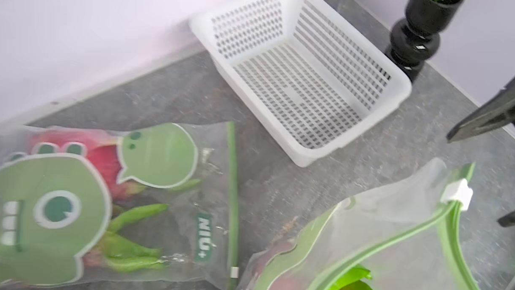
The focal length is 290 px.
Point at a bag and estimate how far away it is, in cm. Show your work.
Location: (105, 205)
Edges: (100, 279), (101, 130)
Span in the image = √((101 - 100)² + (279 - 130)²) = 149 px
Physical span ≈ 18.9 cm
Distance from the camera = focal length · physical span / span in the image = 290 · 18.9 / 149 = 36.8 cm
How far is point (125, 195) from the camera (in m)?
0.378
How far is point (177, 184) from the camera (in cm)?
41.6
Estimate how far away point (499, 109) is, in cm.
17.4
